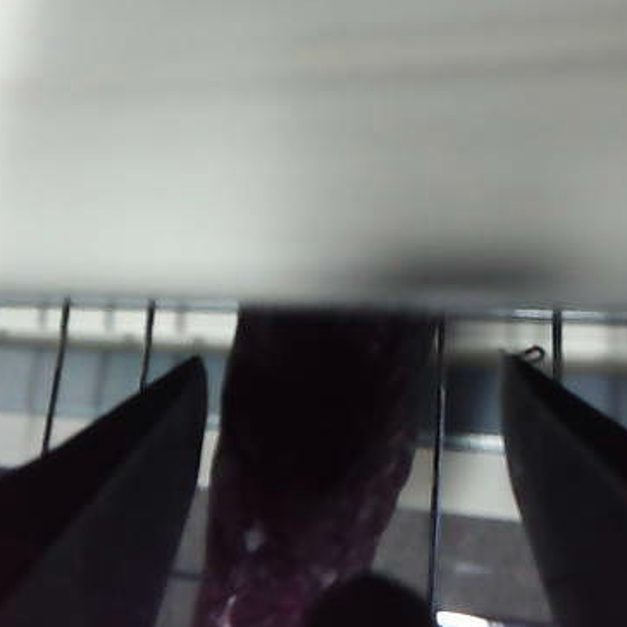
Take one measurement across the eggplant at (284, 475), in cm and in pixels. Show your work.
True size ≈ 3.2 cm
Edges: (212, 465), (399, 491)
Size in the image = √((399 - 212)² + (491 - 465)²) = 189 px
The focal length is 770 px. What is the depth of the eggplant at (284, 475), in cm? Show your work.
Distance from the camera = focal length × true size / size in the image = 770 × 3.2 / 189 = 13.0 cm
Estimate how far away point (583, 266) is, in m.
0.094
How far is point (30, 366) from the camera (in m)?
0.237
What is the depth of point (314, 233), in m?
0.096
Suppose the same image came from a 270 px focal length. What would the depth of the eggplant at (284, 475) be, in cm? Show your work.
Distance from the camera = focal length × true size / size in the image = 270 × 3.2 / 189 = 4.6 cm
